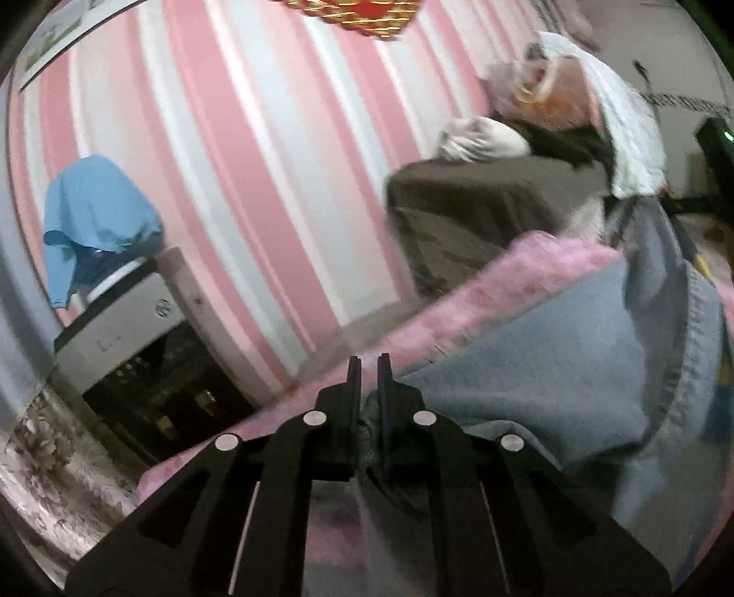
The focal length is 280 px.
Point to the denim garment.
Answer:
(542, 368)

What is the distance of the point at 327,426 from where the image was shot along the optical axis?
75 millimetres

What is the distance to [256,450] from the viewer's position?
0.223 feet

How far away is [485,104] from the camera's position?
1.01 metres

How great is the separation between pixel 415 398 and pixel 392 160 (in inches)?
37.22

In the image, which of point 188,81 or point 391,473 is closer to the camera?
point 391,473

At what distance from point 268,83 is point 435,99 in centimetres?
63.5

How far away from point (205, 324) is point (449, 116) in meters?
1.11

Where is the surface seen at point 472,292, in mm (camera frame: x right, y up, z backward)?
(200, 7, -508)

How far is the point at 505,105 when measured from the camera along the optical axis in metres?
0.95

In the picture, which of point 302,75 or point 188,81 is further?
point 302,75

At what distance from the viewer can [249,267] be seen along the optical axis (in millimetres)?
782

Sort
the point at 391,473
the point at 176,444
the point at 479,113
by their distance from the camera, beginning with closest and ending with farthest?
the point at 391,473, the point at 176,444, the point at 479,113

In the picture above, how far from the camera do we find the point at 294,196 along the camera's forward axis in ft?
2.58

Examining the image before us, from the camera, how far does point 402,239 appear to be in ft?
3.21

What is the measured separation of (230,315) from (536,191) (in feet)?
2.95

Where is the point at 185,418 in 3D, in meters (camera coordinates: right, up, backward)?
(-0.425, -0.287, -0.522)

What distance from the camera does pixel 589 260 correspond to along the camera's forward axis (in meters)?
0.43
